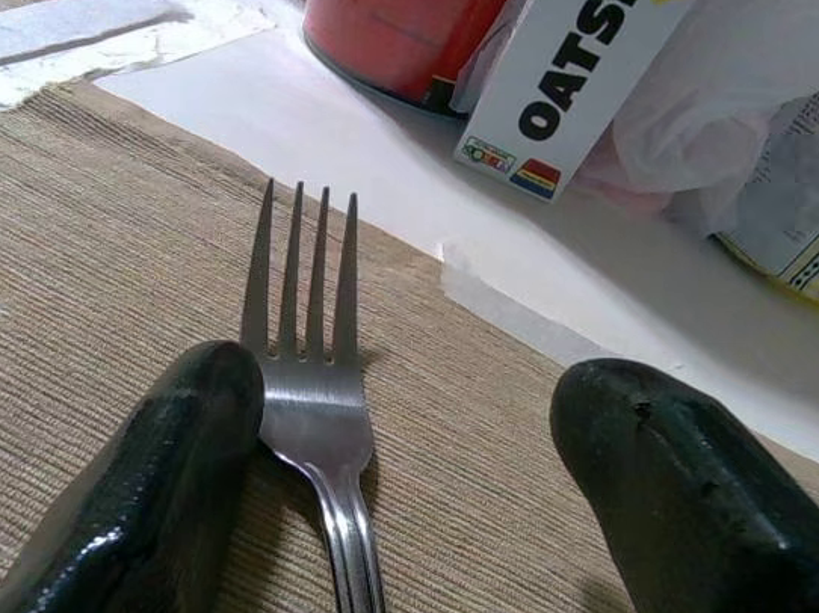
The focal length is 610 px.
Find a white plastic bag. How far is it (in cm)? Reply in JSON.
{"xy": [750, 50], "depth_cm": 19.5}
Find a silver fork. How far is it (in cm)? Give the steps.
Pixel: (318, 431)
Endpoints: (273, 449), (372, 440)
Apparent size = √((372 - 273)² + (449 - 440)²) = 99 px
True size ≈ 1.9 cm
Depth = focal length × true size / apparent size = 610 × 1.9 / 99 = 11.7 cm
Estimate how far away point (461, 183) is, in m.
0.23
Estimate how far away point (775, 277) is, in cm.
25.4
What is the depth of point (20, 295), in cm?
11.3
